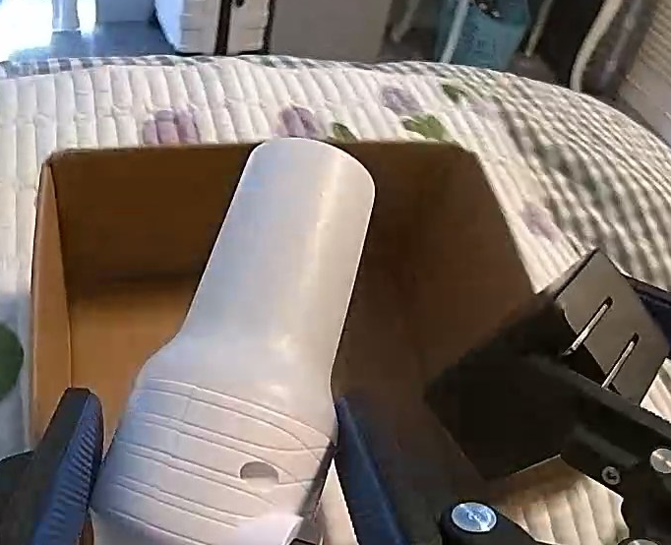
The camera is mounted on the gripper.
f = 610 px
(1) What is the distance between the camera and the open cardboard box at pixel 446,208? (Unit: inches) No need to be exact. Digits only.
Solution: 13
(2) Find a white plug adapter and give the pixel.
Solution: can't see any white plug adapter
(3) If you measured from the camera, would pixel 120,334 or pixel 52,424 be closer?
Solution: pixel 52,424
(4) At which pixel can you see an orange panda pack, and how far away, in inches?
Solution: not in the image
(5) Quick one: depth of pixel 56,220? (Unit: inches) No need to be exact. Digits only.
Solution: 10
